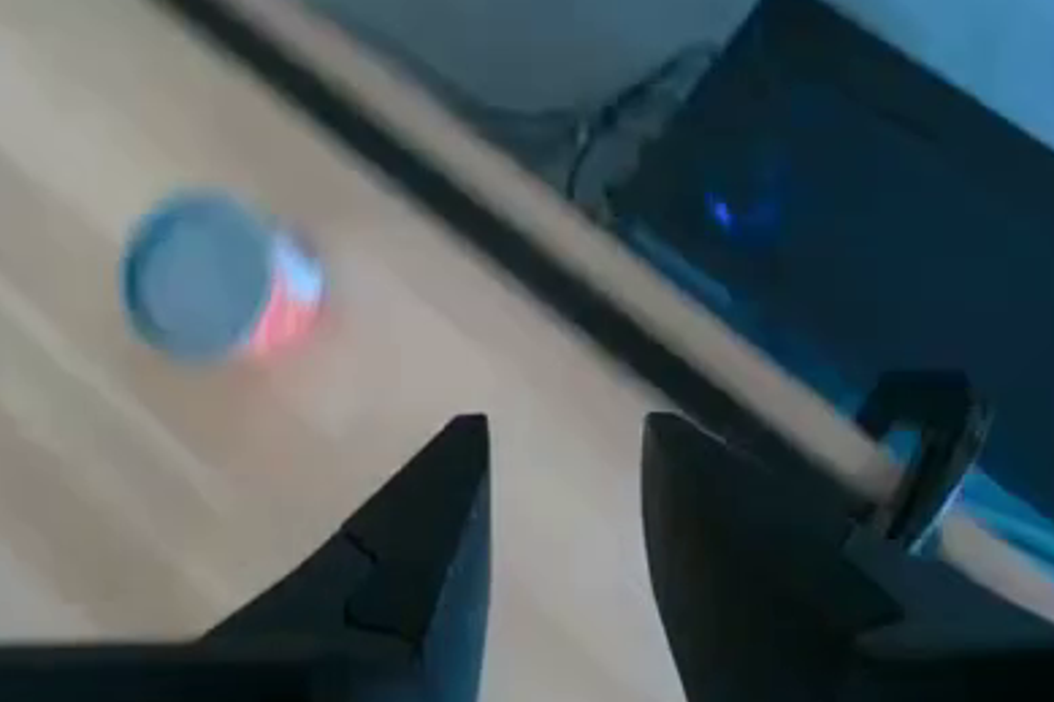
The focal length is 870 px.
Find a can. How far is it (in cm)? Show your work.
Location: (220, 269)
Edge pixels: (130, 239), (309, 329)
Size in the image = sqrt((309 - 130)^2 + (329 - 239)^2) = 200 px
Physical size: about 7.9 cm
Distance from the camera = focal length * physical size / size in the image = 870 * 7.9 / 200 = 34.4 cm
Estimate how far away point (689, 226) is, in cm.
69.9
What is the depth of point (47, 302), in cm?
40.8
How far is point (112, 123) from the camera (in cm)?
40.7
